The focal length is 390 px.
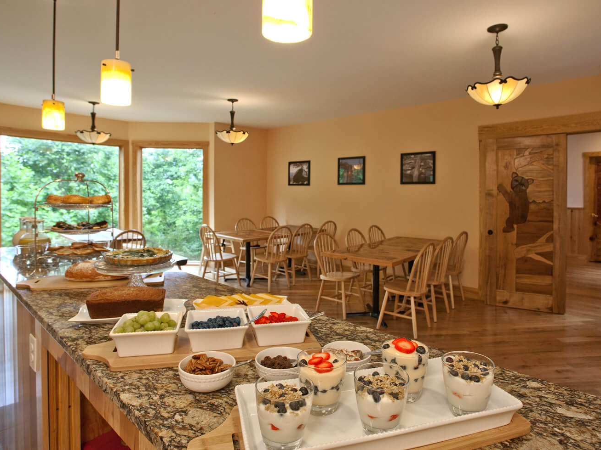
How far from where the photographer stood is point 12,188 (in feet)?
18.4

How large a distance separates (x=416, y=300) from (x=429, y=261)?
1.04 m

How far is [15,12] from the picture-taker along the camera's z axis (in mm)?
2672

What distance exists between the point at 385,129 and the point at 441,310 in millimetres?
2761

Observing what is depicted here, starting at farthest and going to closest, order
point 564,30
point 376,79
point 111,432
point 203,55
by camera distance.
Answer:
point 376,79, point 203,55, point 564,30, point 111,432

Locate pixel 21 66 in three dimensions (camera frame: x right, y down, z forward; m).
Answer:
(-2.80, -1.60, 3.82)

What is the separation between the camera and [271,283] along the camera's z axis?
18.7ft

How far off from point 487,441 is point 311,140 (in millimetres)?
6363

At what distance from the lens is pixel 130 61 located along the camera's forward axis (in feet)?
12.0

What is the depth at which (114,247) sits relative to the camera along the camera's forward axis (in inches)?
144

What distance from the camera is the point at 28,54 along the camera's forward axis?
11.5 feet

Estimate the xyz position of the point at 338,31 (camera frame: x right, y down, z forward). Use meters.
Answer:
(0.29, -1.47, 2.97)

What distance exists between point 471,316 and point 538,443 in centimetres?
377

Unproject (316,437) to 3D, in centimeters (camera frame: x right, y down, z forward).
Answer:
(3, 39, 72)

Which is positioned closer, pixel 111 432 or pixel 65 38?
pixel 111 432

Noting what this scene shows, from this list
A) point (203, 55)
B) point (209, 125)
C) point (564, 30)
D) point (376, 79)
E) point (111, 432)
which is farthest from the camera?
point (209, 125)

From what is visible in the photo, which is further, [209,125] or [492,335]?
[209,125]

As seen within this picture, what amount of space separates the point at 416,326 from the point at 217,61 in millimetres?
3118

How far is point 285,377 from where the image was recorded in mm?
871

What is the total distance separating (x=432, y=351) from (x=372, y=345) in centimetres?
18

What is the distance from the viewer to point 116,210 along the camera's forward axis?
6681 mm

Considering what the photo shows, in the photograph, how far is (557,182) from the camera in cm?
429

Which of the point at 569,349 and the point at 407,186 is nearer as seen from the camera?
the point at 569,349
